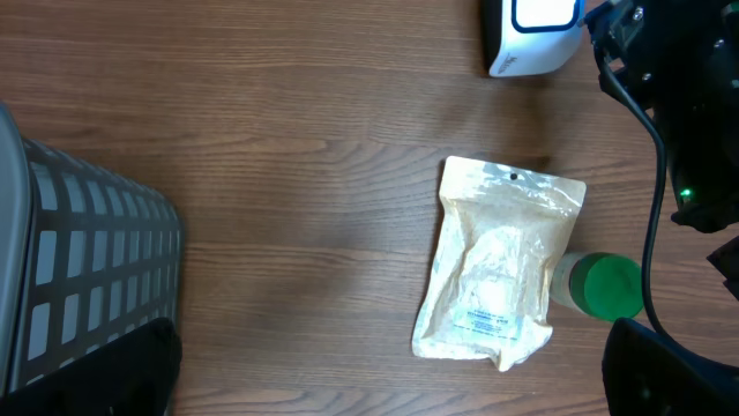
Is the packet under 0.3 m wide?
Yes.
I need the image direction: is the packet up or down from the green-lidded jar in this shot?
Up.
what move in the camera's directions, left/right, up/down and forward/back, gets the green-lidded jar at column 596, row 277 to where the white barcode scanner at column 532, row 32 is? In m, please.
0.050 m to the left, 0.248 m up, 0.025 m forward.
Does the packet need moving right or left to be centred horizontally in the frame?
Left.
